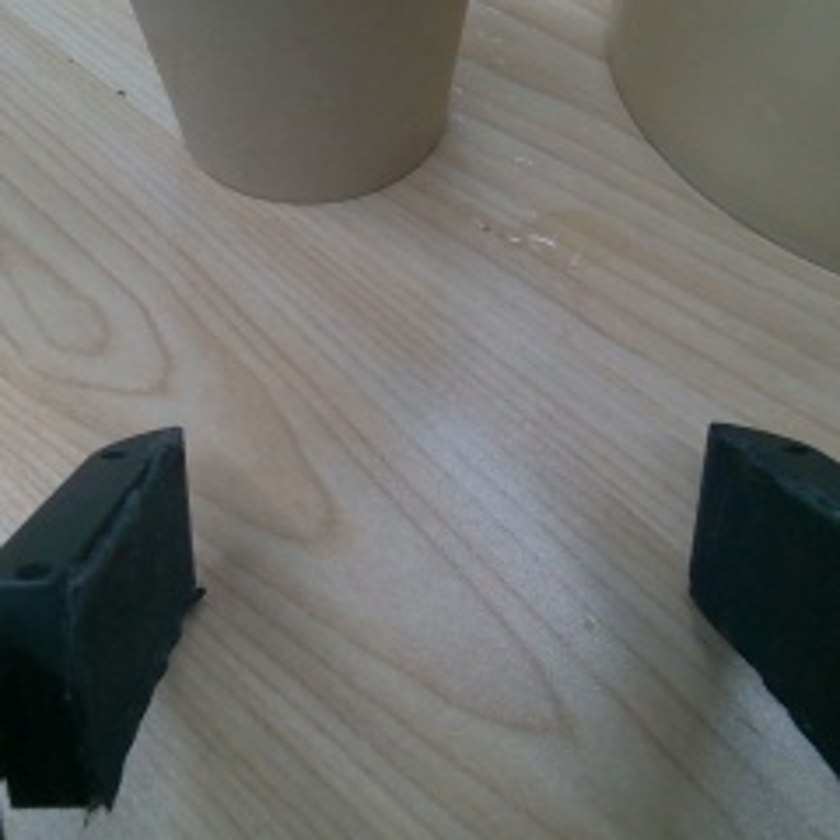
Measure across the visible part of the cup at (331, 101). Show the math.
True span ≈ 4.9 cm
Opposite edges: (169, 101), (446, 101)
Apparent span = 446 - 169 = 277 px
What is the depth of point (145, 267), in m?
0.133
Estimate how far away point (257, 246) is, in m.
0.135
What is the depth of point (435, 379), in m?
0.121
